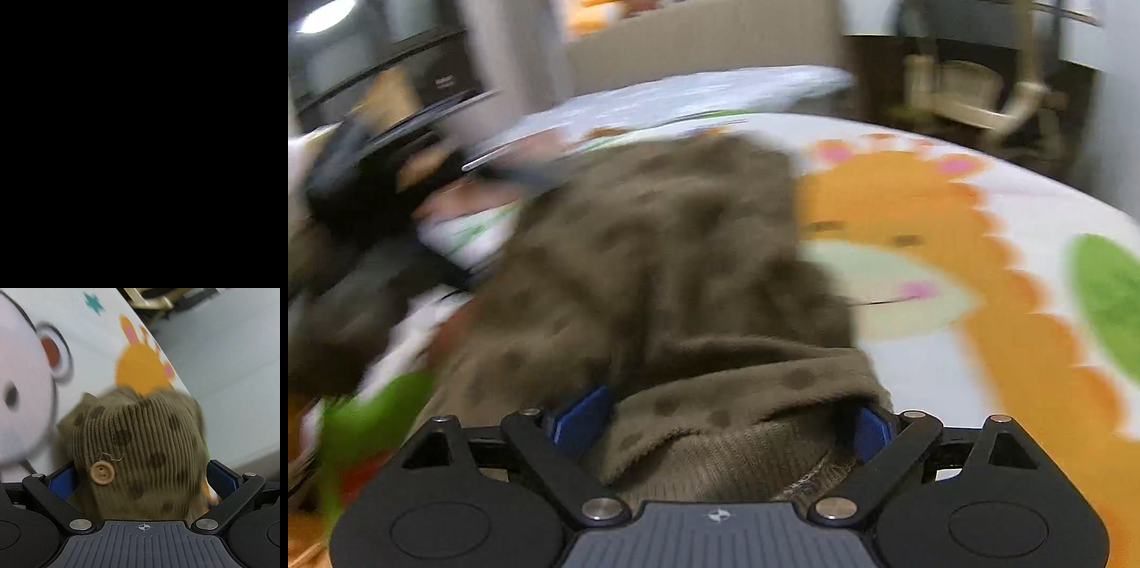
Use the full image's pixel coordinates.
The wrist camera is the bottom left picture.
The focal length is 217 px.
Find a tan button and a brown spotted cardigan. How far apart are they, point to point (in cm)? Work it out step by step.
Tan button: at (102, 472), depth ≈ 11.7 cm
Brown spotted cardigan: at (140, 438), depth ≈ 12.1 cm
Offset in the image plane ≈ 2.8 cm
Depth offset = 12.1 - 11.7 = 0.4 cm
Total distance = √(offset in the image plane² + depth offset²) = √(2.8² + 0.4²) = 2.8 cm
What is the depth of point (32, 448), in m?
0.146
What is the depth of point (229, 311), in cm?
119.3
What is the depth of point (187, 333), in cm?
134.4
